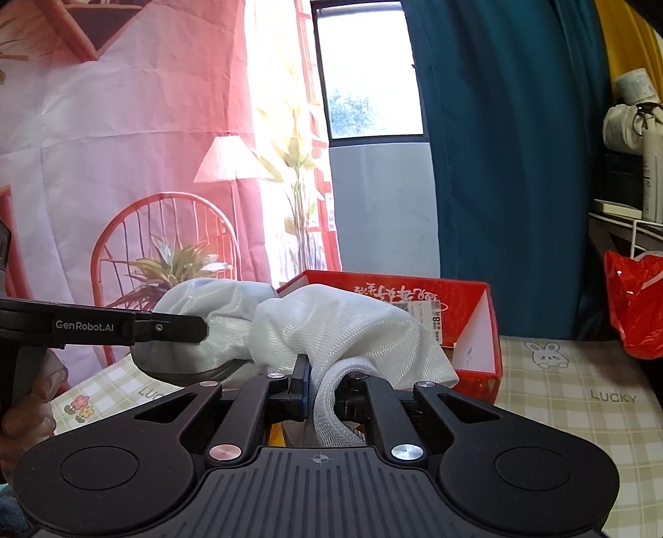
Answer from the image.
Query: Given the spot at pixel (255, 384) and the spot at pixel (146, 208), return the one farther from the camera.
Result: the spot at pixel (146, 208)
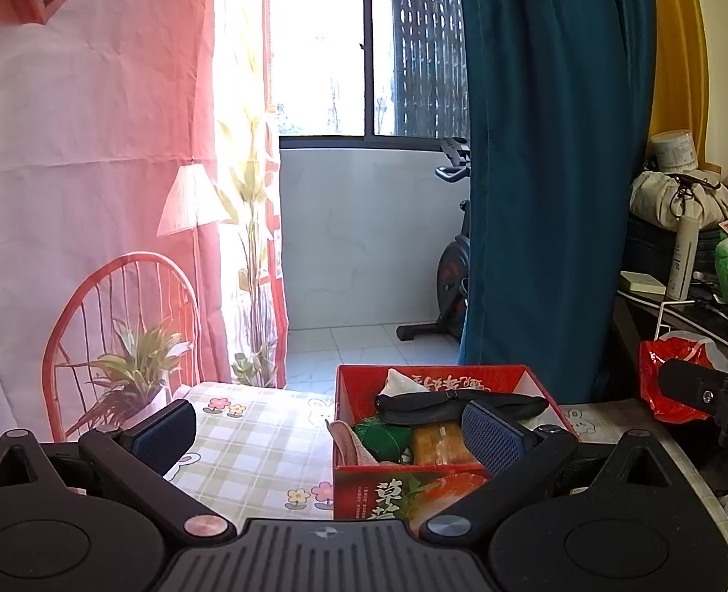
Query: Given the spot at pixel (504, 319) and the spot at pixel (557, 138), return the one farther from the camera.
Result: the spot at pixel (504, 319)
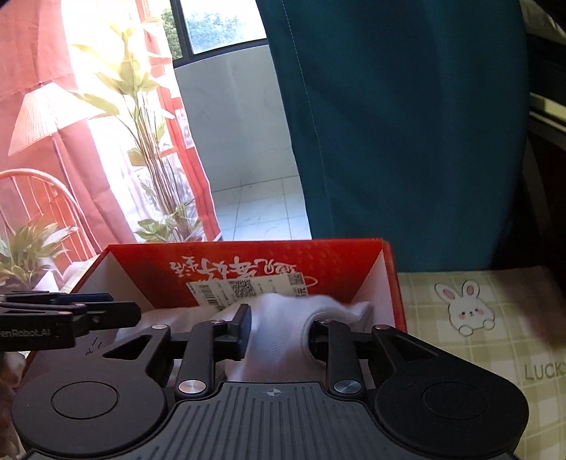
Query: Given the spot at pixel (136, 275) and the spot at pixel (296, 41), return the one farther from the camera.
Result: the spot at pixel (136, 275)
